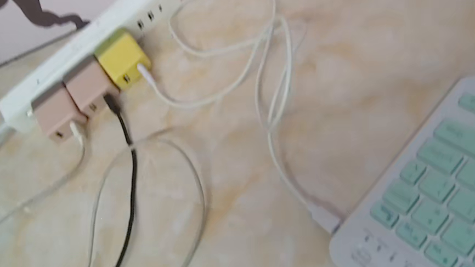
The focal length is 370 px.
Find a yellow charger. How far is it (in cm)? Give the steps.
Pixel: (120, 60)
Opposite edges: (107, 41), (137, 80)
Size in the image = sqrt((137 - 107)**2 + (80 - 41)**2) = 49 px
Real size ~ 5.0 cm
Depth = focal length * real size / size in the image = 370 * 5.0 / 49 = 37.8 cm
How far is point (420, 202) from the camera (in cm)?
23.0
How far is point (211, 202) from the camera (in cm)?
29.5
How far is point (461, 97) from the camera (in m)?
0.25
